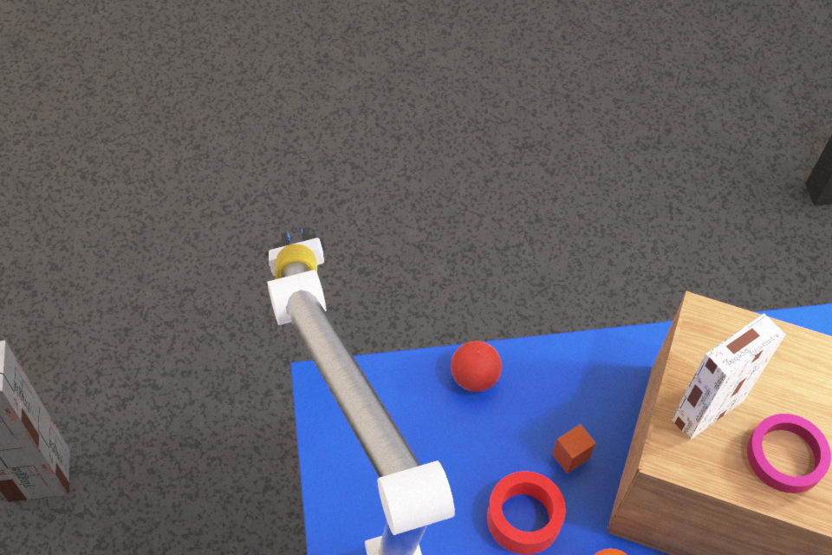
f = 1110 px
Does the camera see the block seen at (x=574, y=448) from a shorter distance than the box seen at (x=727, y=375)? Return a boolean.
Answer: False
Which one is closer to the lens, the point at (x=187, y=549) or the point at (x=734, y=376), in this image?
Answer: The point at (x=734, y=376).
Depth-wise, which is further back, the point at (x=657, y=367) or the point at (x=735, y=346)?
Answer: The point at (x=657, y=367).
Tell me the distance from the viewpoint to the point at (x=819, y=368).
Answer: 1.54m.
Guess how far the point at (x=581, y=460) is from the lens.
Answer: 1.69m.
